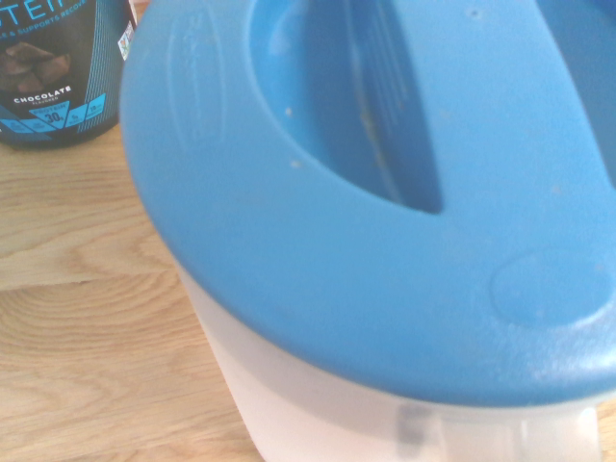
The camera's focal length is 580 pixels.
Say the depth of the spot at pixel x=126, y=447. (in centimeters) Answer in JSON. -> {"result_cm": 31.1}
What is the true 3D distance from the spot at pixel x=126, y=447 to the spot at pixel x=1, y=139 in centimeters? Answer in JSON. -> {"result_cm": 22.4}
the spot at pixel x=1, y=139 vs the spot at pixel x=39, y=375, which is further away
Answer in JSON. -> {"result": "spot at pixel x=1, y=139"}
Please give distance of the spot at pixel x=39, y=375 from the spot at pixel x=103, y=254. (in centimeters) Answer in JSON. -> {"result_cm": 8.0}
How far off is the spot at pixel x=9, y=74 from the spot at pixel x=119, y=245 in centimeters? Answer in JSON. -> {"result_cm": 11.7}
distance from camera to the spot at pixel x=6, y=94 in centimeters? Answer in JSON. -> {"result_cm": 35.2}
